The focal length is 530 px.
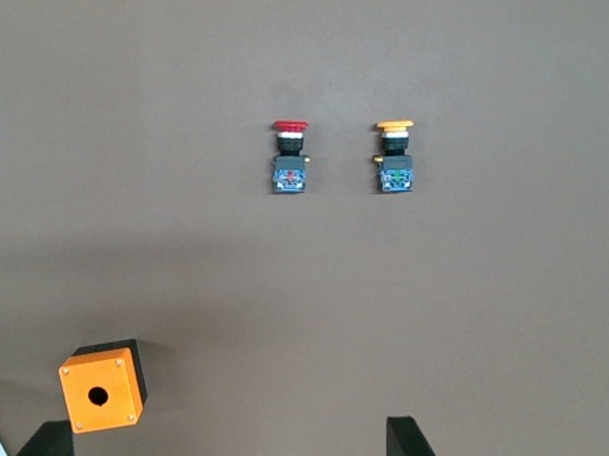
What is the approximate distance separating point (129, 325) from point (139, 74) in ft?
0.944

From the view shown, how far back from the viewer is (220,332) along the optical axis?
62.1cm

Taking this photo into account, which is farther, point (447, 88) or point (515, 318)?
point (515, 318)

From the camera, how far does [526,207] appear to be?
2.083 ft

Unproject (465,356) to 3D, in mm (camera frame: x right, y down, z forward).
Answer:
(193, 156, 653)

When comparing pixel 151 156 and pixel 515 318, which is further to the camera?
pixel 515 318

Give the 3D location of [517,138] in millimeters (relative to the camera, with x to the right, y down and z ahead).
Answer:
(242, -101, 623)

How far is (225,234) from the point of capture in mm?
607

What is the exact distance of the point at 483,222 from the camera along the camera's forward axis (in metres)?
0.633

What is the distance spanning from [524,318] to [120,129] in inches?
20.58

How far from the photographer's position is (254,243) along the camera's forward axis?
612 mm

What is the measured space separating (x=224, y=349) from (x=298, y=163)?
0.237 metres

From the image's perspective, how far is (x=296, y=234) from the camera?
2.018 feet

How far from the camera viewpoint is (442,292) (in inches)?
25.18

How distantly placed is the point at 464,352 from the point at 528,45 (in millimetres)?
361

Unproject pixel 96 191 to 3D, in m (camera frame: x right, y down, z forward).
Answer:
(-0.236, -0.042, 0.587)

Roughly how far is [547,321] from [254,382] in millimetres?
360

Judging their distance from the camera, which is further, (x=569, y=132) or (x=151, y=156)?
(x=569, y=132)

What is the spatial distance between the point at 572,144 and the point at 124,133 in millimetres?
511

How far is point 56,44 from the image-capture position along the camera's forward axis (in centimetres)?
56.3

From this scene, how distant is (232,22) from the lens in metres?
0.578
